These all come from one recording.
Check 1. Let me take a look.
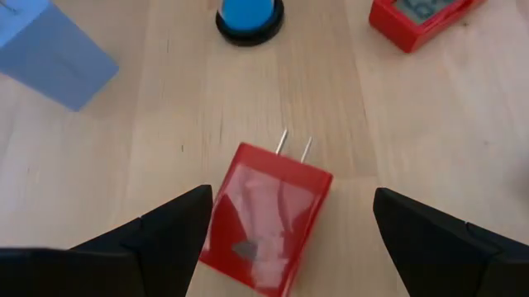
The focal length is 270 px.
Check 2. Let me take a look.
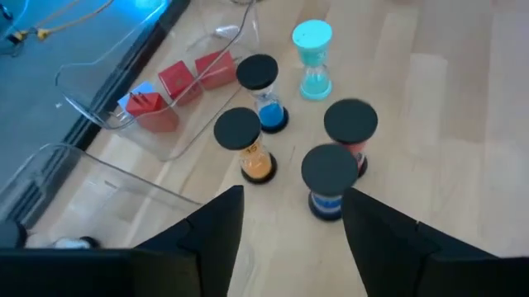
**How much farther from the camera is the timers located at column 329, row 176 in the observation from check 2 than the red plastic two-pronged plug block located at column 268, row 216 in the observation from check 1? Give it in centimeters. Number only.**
10.8

